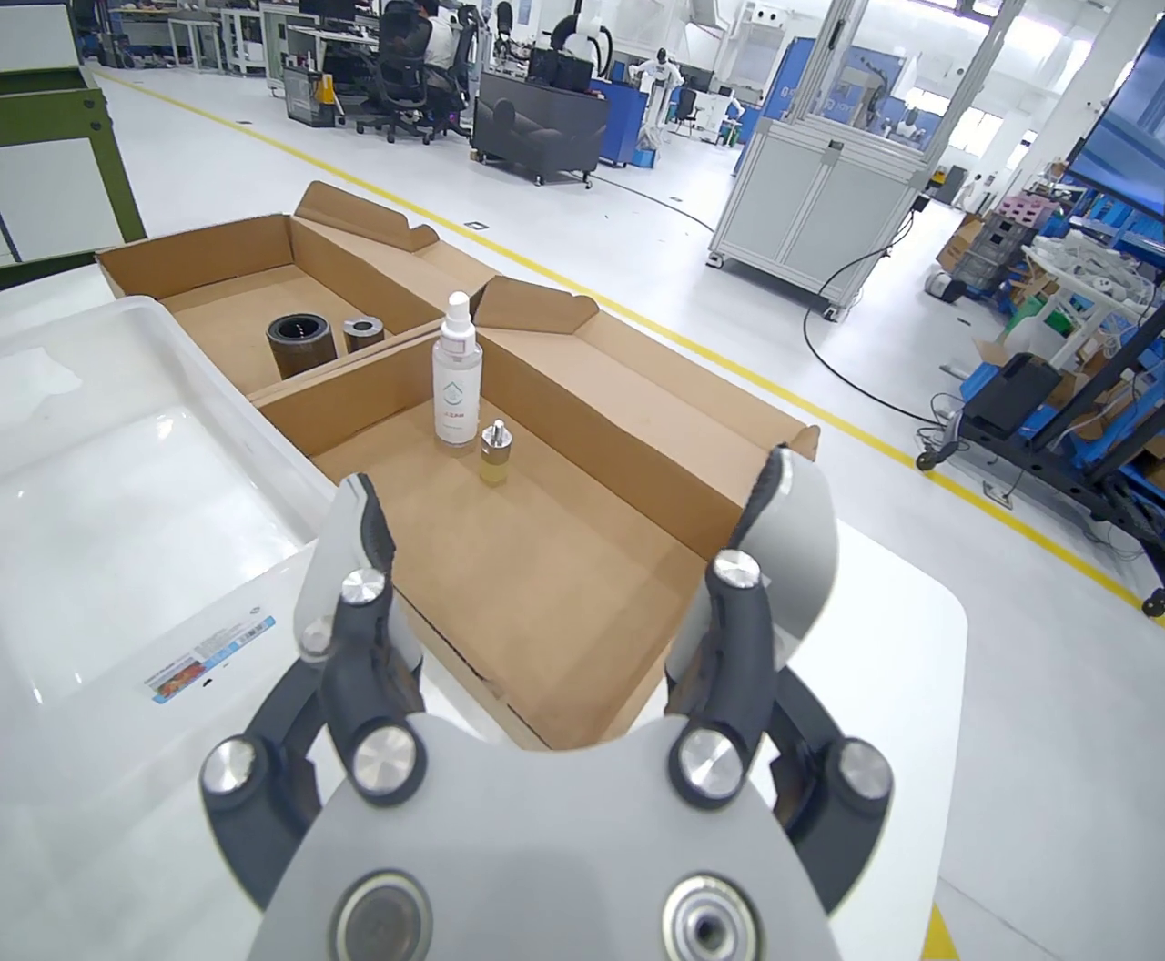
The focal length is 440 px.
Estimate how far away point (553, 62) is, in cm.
298.3
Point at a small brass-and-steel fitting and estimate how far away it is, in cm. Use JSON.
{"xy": [495, 453], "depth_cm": 36.1}
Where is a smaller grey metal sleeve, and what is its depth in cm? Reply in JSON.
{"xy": [362, 336], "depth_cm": 41.8}
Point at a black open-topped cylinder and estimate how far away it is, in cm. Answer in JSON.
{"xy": [298, 343], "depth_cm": 36.3}
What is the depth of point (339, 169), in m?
2.726
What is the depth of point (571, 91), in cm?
309.3
